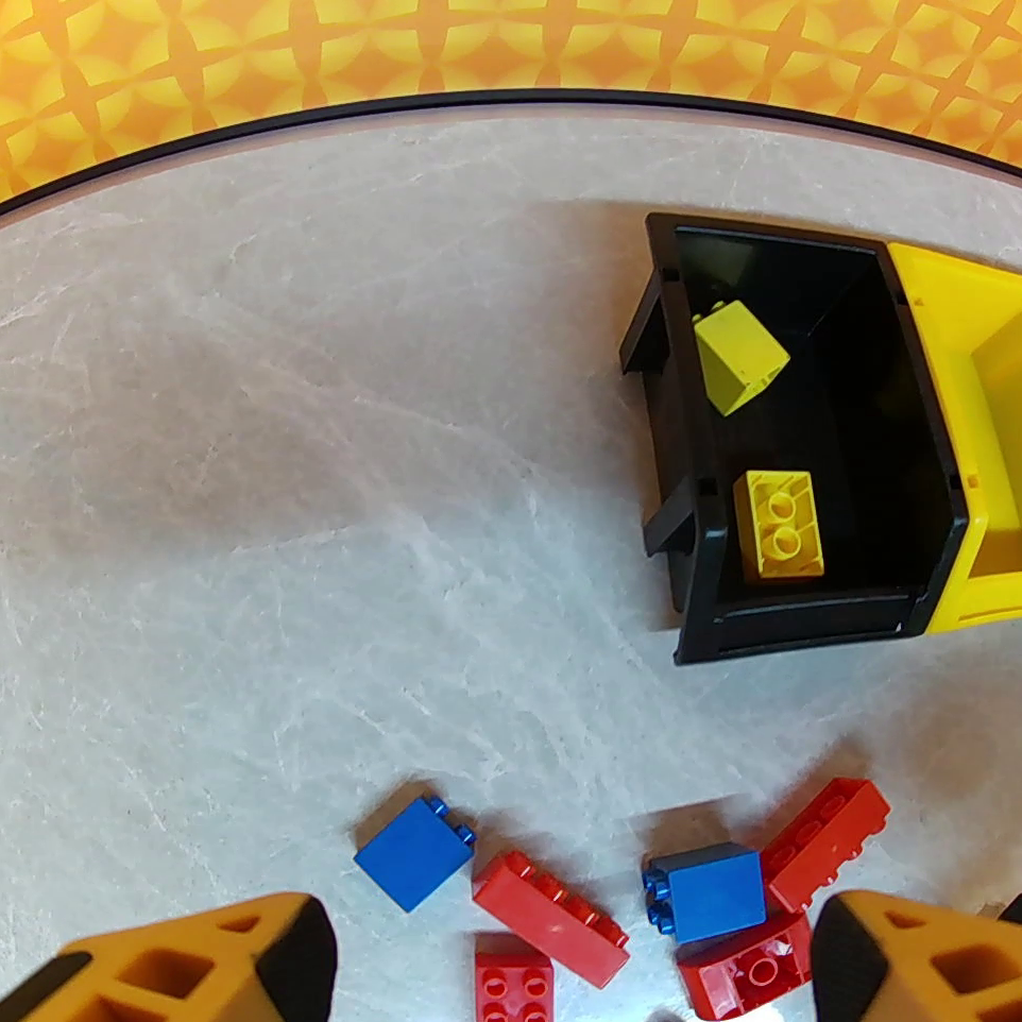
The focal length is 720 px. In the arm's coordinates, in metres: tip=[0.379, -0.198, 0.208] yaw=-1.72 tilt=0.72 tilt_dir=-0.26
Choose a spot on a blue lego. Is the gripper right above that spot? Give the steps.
Blue lego: pixel (414, 855)
Spot straight below the gripper: (469, 800)
Error right in the picture ≈ -0.023 m
Error up in the picture ≈ -0.022 m
Picture right, in the arm's axes = (cos(yaw), sin(yaw)) = (cos(-1.72), sin(-1.72)) = (-0.149, -0.989)
Picture up, in the arm's axes = (-sin(yaw), cos(yaw)) = (0.989, -0.149)
Move = error right · picture right + error up · picture up = -0.023 · (-0.149, -0.989) + (-0.022) · (0.989, -0.149) = (-0.018, 0.026) m
Goal = tip + move = (0.379, -0.198) + (-0.018, 0.026) = (0.361, -0.172) m
Distance to move = √((-0.018)² + 0.026²) = 0.032 m
Lined up (within 0.02 m)? 0.032 ≥ 0.02, so no
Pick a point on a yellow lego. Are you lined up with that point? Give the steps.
Yellow lego: pixel (741, 357)
Spot straight below the gripper: (469, 800)
Error right in the picture ≈ 0.114 m
Error up in the picture ≈ 0.189 m
Picture right, in the arm's axes = (cos(yaw), sin(yaw)) = (cos(-1.72), sin(-1.72)) = (-0.149, -0.989)
Picture up, in the arm's axes = (-sin(yaw), cos(yaw)) = (0.989, -0.149)
Move = error right · picture right + error up · picture up = 0.114 · (-0.149, -0.989) + 0.189 · (0.989, -0.149) = (0.170, -0.141) m
Goal = tip + move = (0.379, -0.198) + (0.170, -0.141) = (0.549, -0.339) m
Distance to move = √(0.170² + (-0.141)²) = 0.221 m
Lined up (within 0.02 m)? 0.221 ≥ 0.02, so no
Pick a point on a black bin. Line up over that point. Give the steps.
Black bin: pixel (853, 413)
Spot straight below the gripper: (469, 800)
Error right in the picture ≈ 0.179 m
Error up in the picture ≈ 0.175 m
Picture right, in the arm's axes = (cos(yaw), sin(yaw)) = (cos(-1.72), sin(-1.72)) = (-0.149, -0.989)
Picture up, in the arm's axes = (-sin(yaw), cos(yaw)) = (0.989, -0.149)
Move = error right · picture right + error up · picture up = 0.179 · (-0.149, -0.989) + 0.175 · (0.989, -0.149) = (0.146, -0.203) m
Goal = tip + move = (0.379, -0.198) + (0.146, -0.203) = (0.525, -0.401) m
Distance to move = √(0.146² + (-0.203)²) = 0.250 m
Lined up to begin with (within 0.02 m)? 0.250 ≥ 0.02, so no
